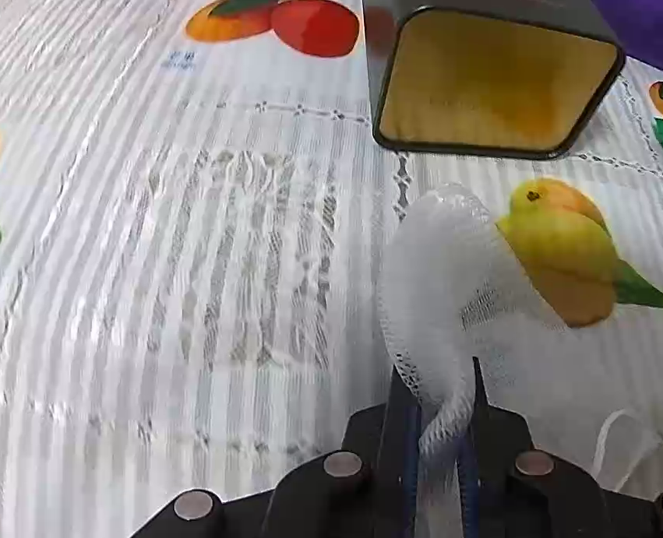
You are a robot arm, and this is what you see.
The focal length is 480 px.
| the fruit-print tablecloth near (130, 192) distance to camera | 15.3 cm. |
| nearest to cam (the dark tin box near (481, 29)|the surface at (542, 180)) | The dark tin box near (481, 29). |
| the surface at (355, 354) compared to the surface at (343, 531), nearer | The surface at (343, 531). |
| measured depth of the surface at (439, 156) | 17.1 cm. |
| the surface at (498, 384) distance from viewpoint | 12.1 cm. |
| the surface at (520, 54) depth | 13.0 cm. |
